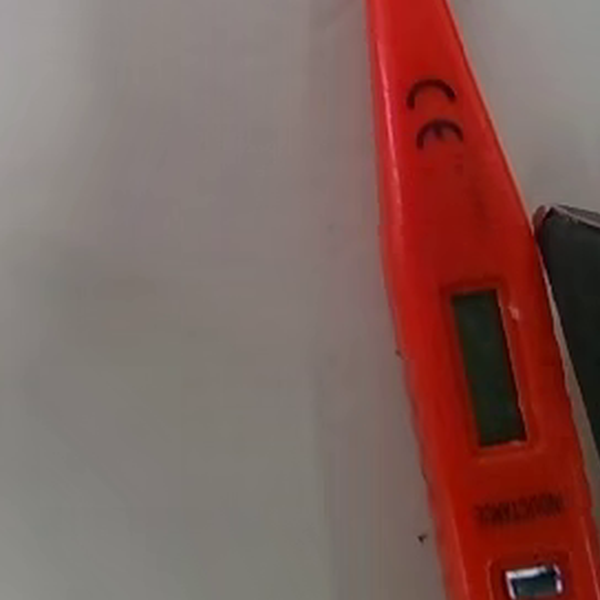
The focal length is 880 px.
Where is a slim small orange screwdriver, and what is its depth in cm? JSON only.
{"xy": [512, 508], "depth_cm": 9.4}
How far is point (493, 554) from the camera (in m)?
0.093
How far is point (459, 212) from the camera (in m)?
0.098
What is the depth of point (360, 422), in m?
0.106
